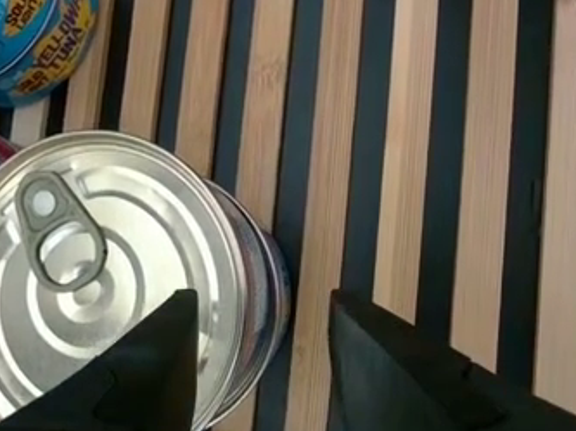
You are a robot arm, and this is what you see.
Lateral shift needed to align the end effector with the silver-lidded tin located at <101, 284>? Round it.
4 cm to the left.
How far in front of the end effector tip, along its axis, is the silver-lidded tin located at <101, 284>? Round it.
4 cm.
